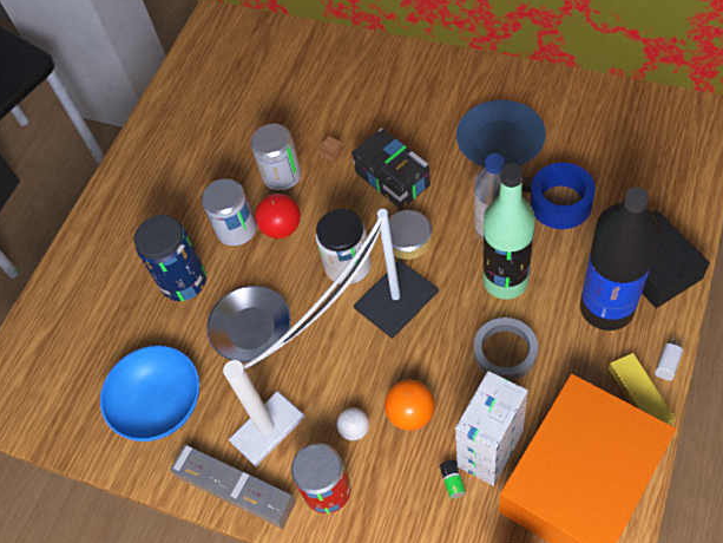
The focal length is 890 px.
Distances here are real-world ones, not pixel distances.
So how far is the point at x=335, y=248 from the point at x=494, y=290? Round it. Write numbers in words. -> Twenty-seven centimetres.
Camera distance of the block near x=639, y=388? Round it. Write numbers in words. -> One hundred thirty-five centimetres.
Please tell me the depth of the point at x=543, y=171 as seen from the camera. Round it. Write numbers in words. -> One hundred fifty-four centimetres.
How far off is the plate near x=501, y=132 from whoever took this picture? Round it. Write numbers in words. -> One hundred sixty-five centimetres.
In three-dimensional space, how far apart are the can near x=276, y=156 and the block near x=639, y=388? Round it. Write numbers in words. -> Seventy-one centimetres.
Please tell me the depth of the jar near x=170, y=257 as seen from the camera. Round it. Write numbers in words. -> One hundred forty-three centimetres.
